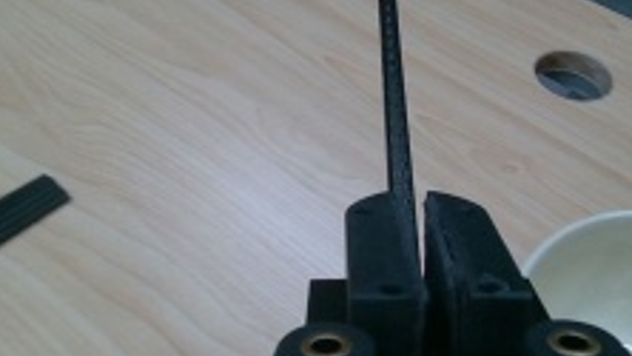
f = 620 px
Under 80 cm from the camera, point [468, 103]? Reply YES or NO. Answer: YES
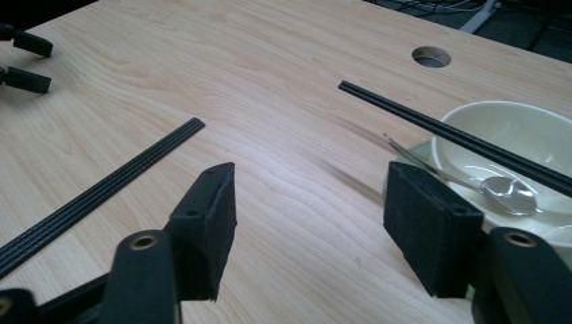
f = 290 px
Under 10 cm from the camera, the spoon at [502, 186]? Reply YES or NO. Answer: NO
